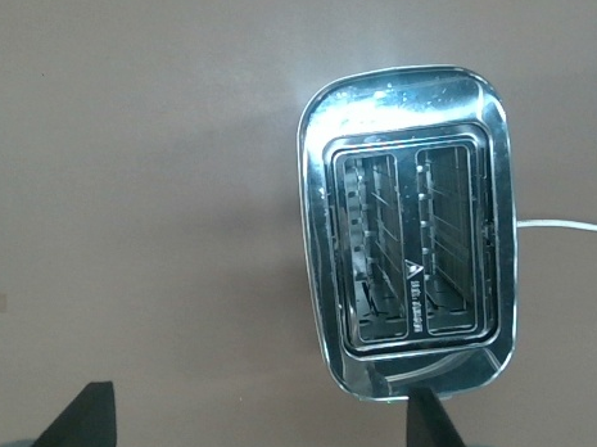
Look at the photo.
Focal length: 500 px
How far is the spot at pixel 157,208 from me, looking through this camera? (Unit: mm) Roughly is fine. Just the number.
545
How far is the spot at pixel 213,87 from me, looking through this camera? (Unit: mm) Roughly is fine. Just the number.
524
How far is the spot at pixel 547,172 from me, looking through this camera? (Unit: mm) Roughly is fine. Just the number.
536
